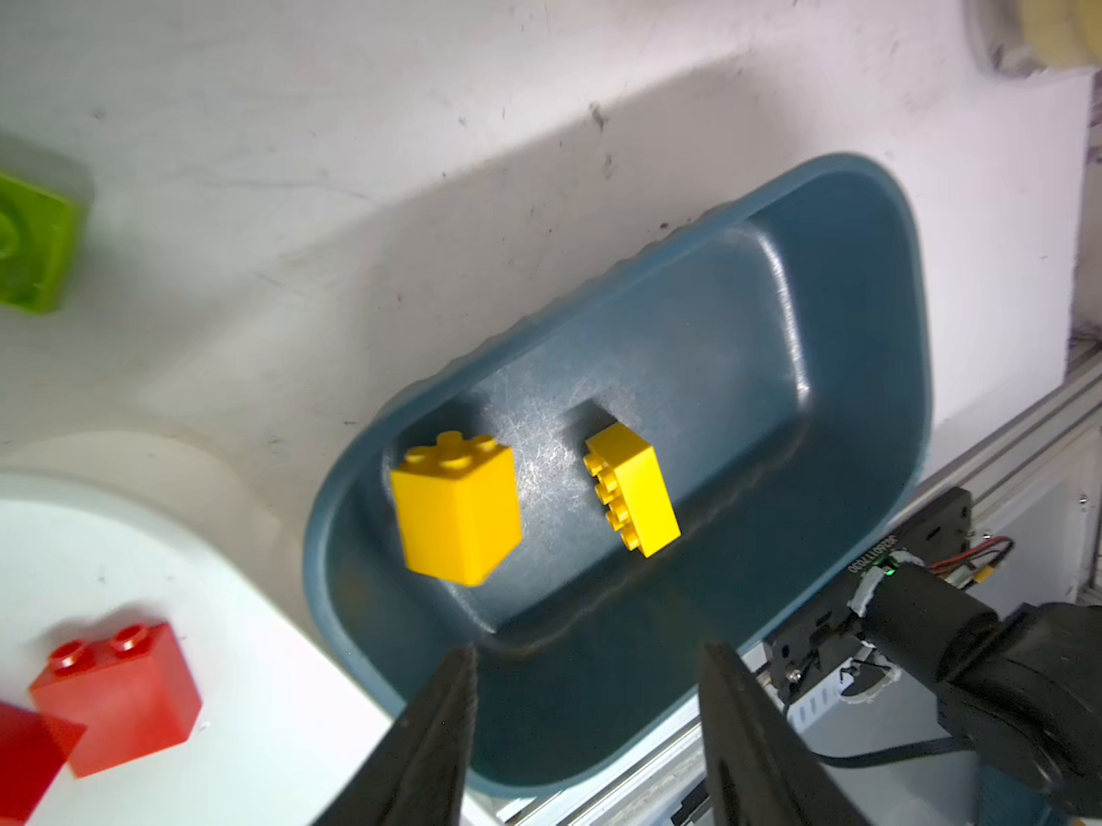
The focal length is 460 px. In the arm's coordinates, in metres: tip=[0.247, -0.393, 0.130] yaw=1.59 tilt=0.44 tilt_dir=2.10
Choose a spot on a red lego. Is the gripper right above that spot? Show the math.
Red lego: at (116, 683)
Where the gripper would land: (502, 502)
Offset right in the image: about -0.126 m
Offset up in the image: about -0.049 m
Image right, in the arm's axes = (cos(yaw), sin(yaw)) = (cos(1.59), sin(1.59)) = (-0.019, 1.000)
Image up, in the arm's axes = (-sin(yaw), cos(yaw)) = (-1.000, -0.019)
Move = offset right * image right + offset up * image up = -0.126 * (-0.019, 1.000) + (-0.049) * (-1.000, -0.019) = (0.051, -0.125) m
Goal = tip + move = (0.247, -0.393) + (0.051, -0.125) = (0.298, -0.518) m
Distance to move = sqrt(0.051^2 + (-0.125)^2) = 0.135 m
Lined up (within 0.02 m)? 0.135 >= 0.02, so no
